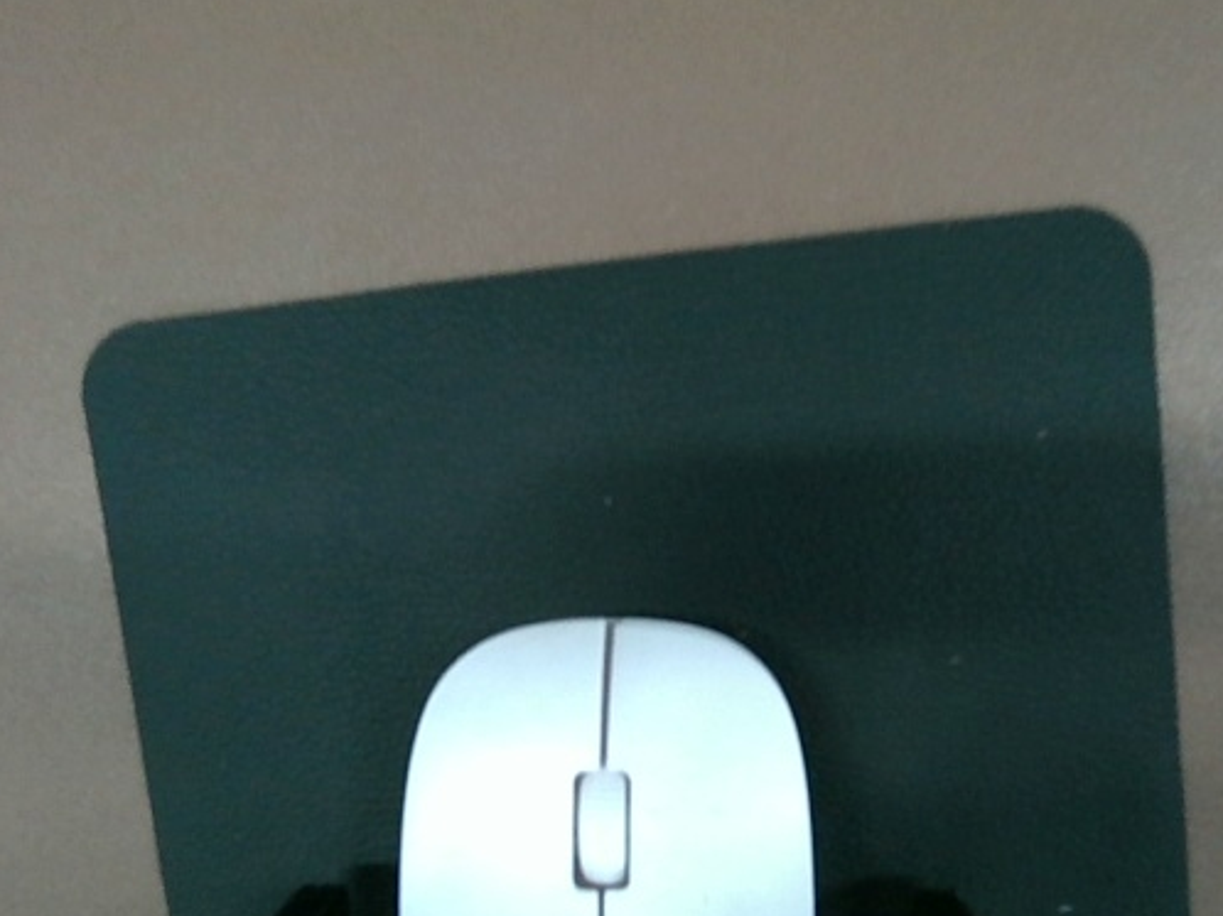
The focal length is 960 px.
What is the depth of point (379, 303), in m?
0.146
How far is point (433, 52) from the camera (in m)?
0.143
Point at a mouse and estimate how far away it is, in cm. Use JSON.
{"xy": [610, 833], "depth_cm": 12.6}
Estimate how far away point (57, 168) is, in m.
0.146
